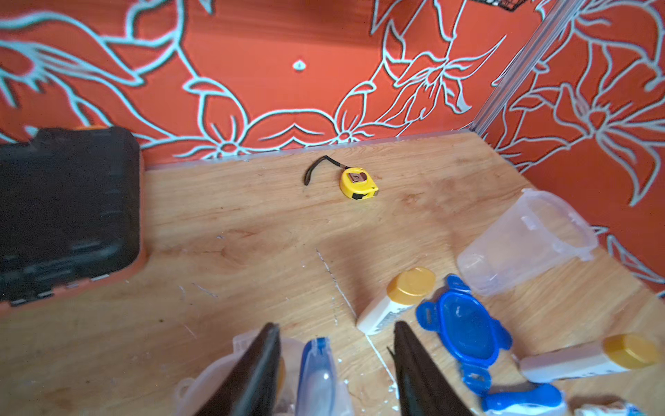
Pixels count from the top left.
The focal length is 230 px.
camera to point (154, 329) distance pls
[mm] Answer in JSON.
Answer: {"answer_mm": 229}
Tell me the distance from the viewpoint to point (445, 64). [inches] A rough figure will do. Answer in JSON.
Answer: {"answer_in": 19}
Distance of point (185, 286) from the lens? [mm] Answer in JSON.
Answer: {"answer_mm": 258}
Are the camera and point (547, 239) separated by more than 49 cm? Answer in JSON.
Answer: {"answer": false}
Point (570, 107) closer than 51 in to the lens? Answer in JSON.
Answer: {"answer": true}
